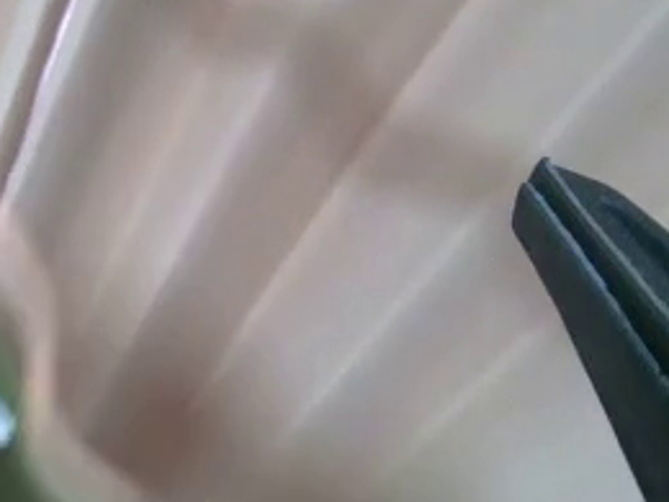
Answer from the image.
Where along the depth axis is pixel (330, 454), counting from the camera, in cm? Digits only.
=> 77.5
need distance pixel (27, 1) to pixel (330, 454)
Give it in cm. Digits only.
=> 47.4
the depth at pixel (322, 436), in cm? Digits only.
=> 76.6
